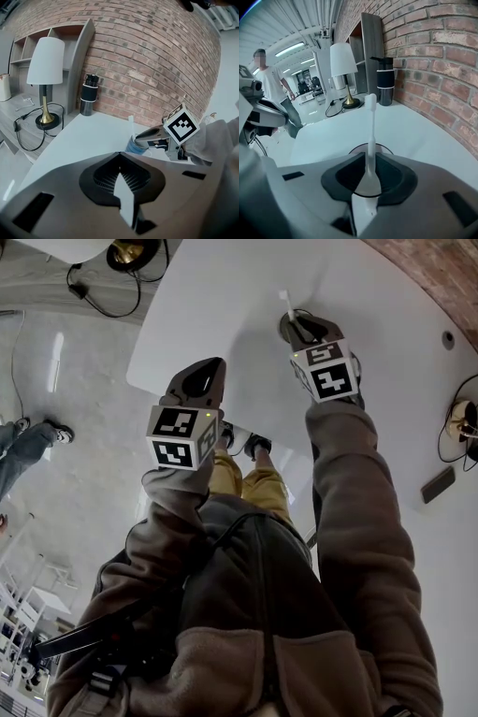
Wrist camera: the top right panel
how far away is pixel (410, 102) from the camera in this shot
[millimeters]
309
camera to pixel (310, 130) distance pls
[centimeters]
33.0
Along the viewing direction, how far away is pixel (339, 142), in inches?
9.8
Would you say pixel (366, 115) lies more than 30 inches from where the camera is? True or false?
false
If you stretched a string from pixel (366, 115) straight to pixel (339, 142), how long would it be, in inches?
6.8
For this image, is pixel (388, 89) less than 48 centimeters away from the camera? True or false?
true
